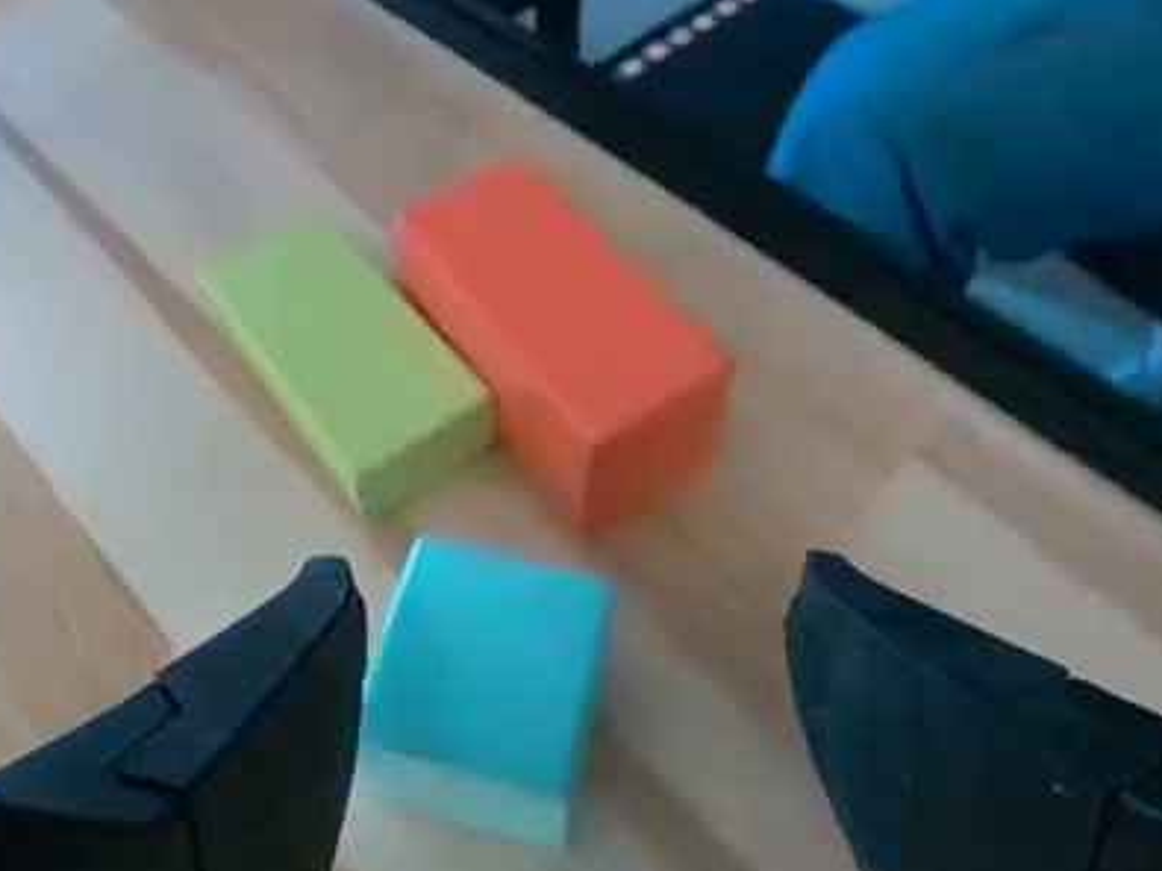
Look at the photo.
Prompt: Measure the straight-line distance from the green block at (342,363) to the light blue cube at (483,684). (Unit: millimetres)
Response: 72 mm.

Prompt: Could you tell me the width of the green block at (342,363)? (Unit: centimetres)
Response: 3.0 cm.

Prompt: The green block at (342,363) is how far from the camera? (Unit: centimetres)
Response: 17.3 cm.

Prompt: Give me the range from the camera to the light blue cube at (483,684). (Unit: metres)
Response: 0.125 m.

